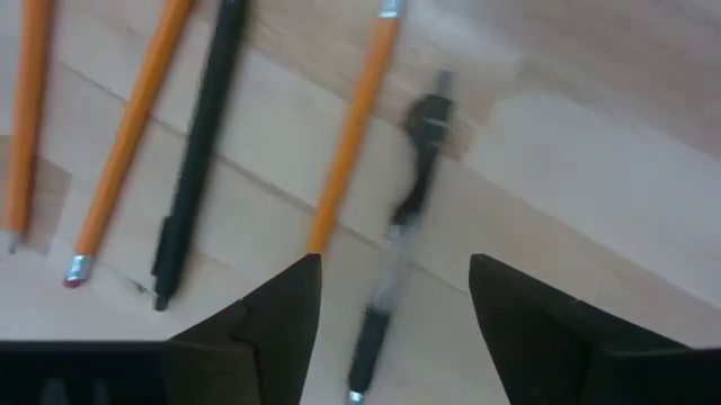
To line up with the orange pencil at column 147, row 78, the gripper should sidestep left.
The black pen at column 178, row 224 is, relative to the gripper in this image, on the left.
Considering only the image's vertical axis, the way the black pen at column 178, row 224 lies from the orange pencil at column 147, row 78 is down.
